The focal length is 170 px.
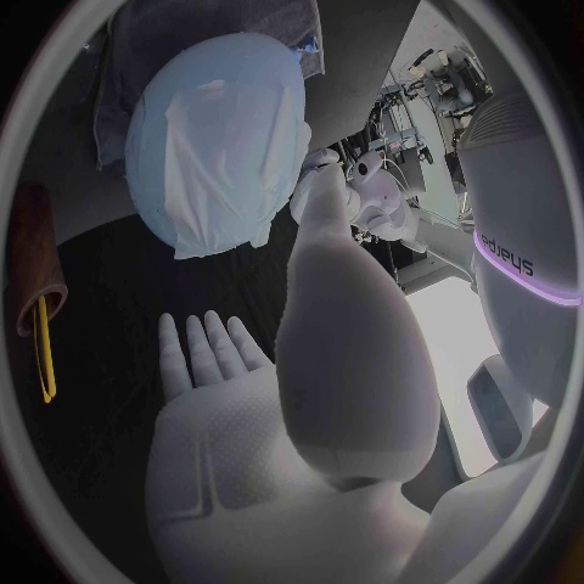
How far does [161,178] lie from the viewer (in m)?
0.09

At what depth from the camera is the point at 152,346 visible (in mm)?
442

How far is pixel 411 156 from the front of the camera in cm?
94.4

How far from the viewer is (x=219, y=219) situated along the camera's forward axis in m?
0.13

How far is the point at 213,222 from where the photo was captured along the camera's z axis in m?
0.13

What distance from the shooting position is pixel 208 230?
0.441ft

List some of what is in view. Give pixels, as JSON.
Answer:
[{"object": "brown holder", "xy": [29, 260]}, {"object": "scissors", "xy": [44, 347]}]

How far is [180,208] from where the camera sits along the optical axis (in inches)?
4.34

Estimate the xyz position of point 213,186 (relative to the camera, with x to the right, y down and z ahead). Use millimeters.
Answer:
(-57, -64, 109)

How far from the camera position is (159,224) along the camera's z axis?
0.12 meters

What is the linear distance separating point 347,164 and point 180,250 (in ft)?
4.75

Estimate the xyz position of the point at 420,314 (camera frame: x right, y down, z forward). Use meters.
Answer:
(1.559, 0.217, 1.542)
